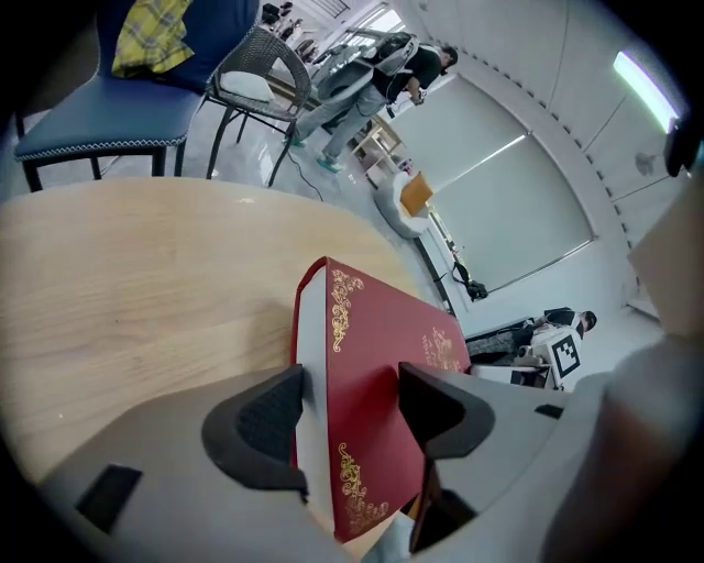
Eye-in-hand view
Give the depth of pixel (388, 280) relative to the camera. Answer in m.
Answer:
Around 0.345 meters
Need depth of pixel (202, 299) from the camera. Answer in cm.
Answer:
Around 11.1 centimeters
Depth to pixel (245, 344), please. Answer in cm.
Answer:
Around 12.3 centimeters
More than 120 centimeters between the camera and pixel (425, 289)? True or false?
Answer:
True
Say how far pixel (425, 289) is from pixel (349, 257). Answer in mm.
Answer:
Around 1872 millimeters
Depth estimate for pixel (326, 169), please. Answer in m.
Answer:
Around 1.400 meters
